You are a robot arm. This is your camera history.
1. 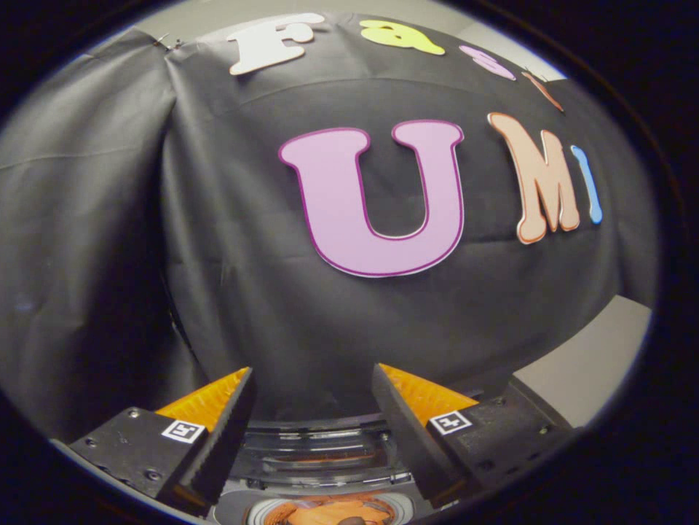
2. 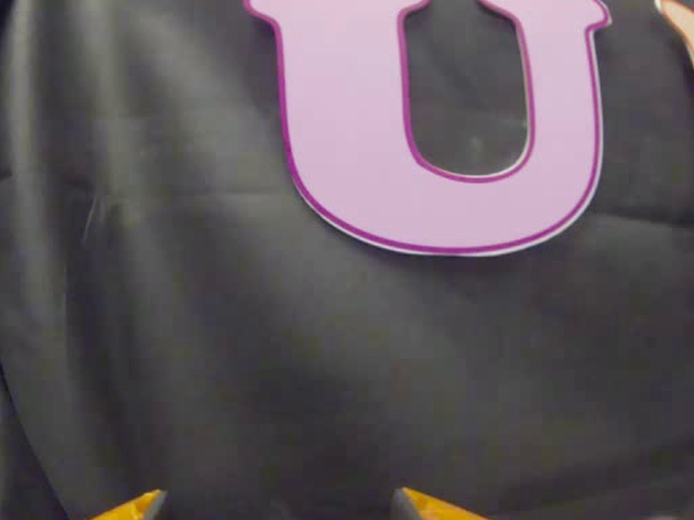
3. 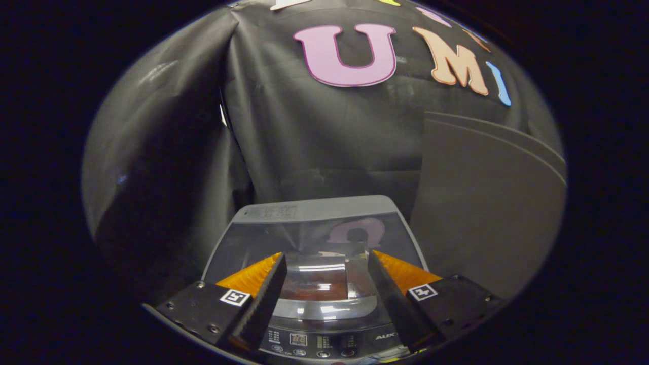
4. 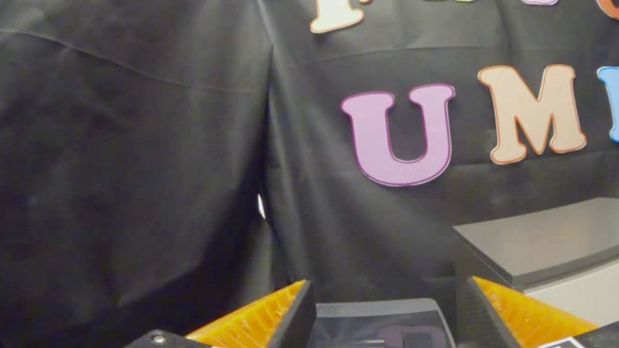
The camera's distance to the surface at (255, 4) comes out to 689 mm.
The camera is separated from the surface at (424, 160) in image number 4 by 574 mm.
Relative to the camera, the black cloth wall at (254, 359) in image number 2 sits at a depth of 345 mm.
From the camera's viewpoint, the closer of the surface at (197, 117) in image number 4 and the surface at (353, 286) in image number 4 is the surface at (197, 117) in image number 4.
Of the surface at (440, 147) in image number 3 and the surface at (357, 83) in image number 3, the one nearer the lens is the surface at (357, 83) in image number 3.
